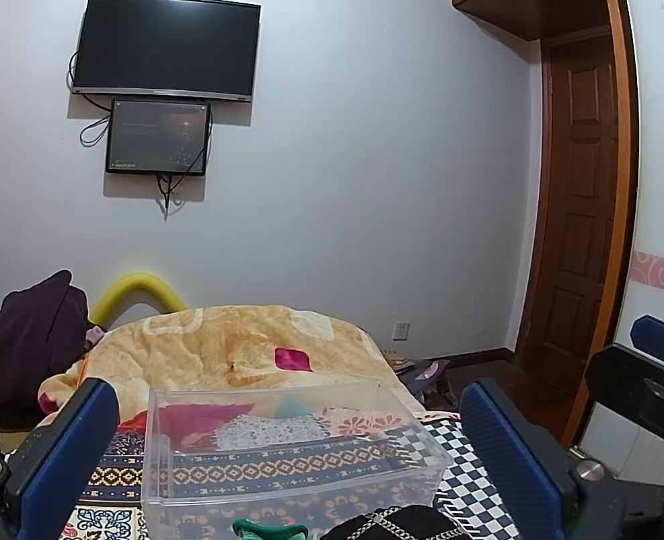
Input: Of the two, point (365,426) and the folded yellow blanket seen at (243,351), which one is farther back?
a. point (365,426)
b. the folded yellow blanket seen at (243,351)
Output: b.
Input: Tell me the distance between the camera and point (476,489).
a. 0.39 metres
b. 0.61 metres
Output: a.
Input: What's the depth to the dark garment seen at (35,341)?
a. 0.75 metres
b. 1.40 metres
c. 4.86 metres
d. 2.61 metres
Output: a.
Input: Can you tell if point (184,39) is closer to the camera than point (439,280)?
a. No
b. Yes
Output: b.
Input: Could you figure out which of point (224,178) and point (484,349) is farther away?
a. point (484,349)
b. point (224,178)
Output: a.
Input: How far is point (272,118) from me, looking through this camera?
a. 0.41 metres
b. 1.67 metres
c. 0.20 metres
d. 0.82 metres
Output: b.
